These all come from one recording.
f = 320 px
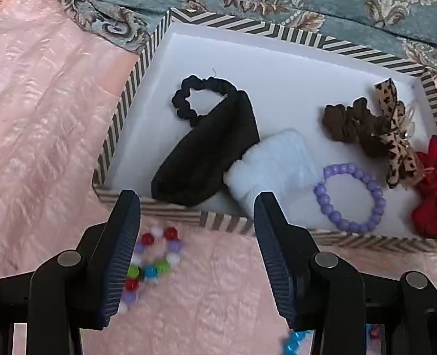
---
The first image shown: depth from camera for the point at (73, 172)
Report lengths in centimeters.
24.2 cm

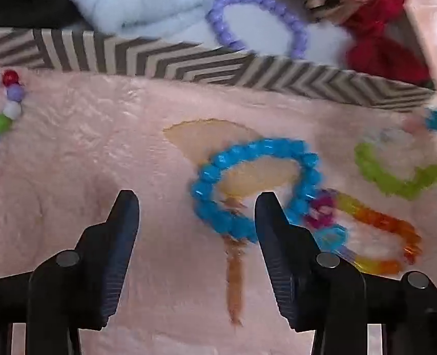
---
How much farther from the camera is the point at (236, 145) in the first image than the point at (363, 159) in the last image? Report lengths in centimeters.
4.2 cm

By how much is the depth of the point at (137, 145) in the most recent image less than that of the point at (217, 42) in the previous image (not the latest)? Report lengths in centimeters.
18.7 cm

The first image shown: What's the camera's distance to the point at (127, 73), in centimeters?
31.0 cm

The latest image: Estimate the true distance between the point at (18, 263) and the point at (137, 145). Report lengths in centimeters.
8.2 cm

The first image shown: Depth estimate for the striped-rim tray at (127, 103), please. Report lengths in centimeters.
25.2 cm

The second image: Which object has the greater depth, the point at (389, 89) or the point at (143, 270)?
the point at (389, 89)

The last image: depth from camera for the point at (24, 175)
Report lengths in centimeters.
13.1 cm

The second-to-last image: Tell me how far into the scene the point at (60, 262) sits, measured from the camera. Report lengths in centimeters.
7.5 cm

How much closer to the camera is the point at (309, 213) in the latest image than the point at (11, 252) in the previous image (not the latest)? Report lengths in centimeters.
2.9 cm

